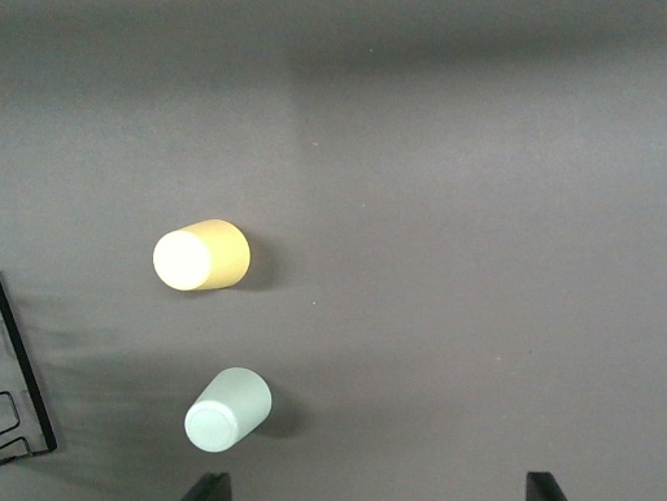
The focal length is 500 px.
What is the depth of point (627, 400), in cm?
57.5
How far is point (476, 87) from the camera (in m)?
0.514
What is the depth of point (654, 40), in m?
0.500
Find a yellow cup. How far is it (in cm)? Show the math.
Location: (204, 256)
Edge pixels: (191, 225), (212, 289)
Size in pixels = sqrt((212 - 191)**2 + (289 - 225)**2) = 67 px
Real size ~ 6.6 cm
Depth = focal length * real size / size in pixels = 500 * 6.6 / 67 = 49.3 cm
